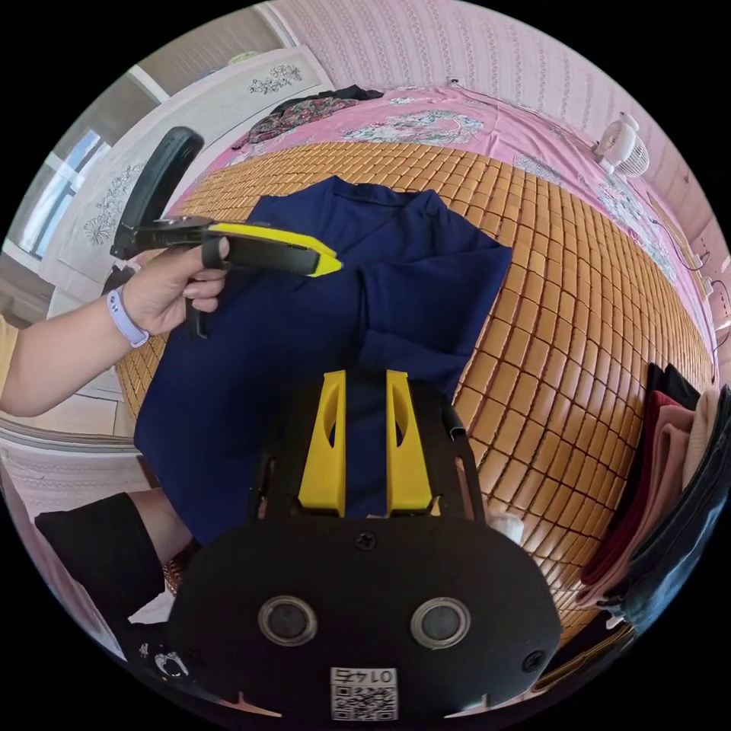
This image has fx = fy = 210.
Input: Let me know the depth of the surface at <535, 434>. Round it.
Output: About 16 cm.
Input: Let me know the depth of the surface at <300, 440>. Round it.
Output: About 8 cm.
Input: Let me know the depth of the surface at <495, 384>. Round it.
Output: About 18 cm.
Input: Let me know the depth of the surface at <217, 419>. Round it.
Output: About 23 cm.
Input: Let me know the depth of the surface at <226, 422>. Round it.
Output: About 23 cm.
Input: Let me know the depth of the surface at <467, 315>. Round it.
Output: About 19 cm.
